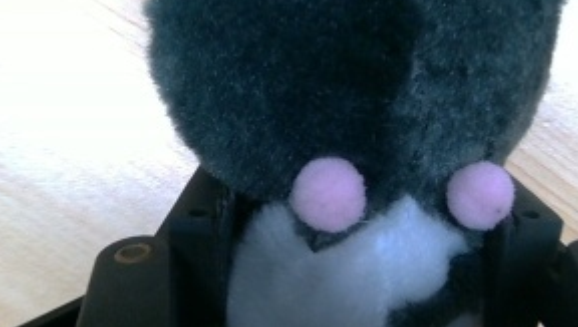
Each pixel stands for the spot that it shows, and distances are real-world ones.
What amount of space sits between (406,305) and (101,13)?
0.109m

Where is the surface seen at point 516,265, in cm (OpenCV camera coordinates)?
(4.0, 1.8, 7.4)

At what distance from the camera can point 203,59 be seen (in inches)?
2.74

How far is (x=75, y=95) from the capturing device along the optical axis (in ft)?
0.416

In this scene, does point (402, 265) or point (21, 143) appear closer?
point (402, 265)

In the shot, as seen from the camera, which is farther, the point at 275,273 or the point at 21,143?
the point at 21,143

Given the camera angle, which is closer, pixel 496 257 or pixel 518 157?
pixel 496 257

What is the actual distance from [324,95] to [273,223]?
0.082ft

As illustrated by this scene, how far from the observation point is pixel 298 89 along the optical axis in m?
0.068

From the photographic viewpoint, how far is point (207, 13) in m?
0.067

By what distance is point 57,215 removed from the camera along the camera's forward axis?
13.3 centimetres

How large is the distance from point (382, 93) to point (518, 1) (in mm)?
25

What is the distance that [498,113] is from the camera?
0.226 feet

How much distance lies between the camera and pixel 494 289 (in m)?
0.076

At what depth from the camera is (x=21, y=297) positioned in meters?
0.138

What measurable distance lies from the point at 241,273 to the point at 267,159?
0.075ft

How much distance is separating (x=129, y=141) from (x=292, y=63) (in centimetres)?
7.7

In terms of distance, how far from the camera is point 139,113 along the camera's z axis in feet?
0.414

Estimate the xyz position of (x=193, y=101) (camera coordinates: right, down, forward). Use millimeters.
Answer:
(-16, -10, 72)

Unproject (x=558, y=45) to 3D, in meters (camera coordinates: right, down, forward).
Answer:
(0.073, -0.032, 0.115)
